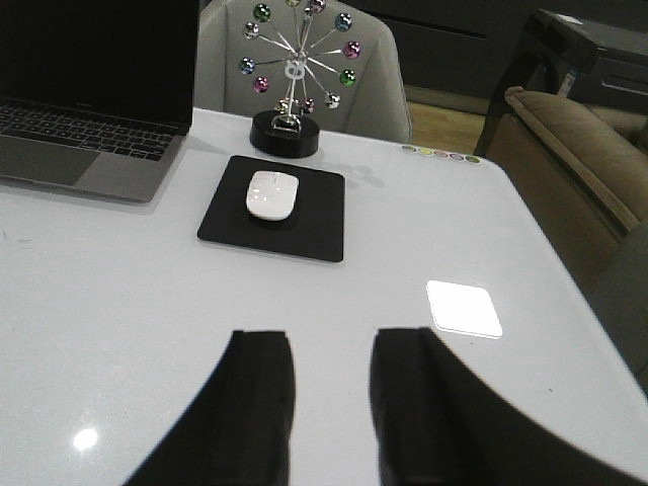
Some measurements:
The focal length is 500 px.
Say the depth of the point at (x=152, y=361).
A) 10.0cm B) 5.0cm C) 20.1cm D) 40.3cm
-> D) 40.3cm
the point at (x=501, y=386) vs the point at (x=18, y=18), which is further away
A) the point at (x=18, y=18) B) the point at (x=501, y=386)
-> A) the point at (x=18, y=18)
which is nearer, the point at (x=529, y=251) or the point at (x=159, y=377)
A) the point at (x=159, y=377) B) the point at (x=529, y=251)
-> A) the point at (x=159, y=377)
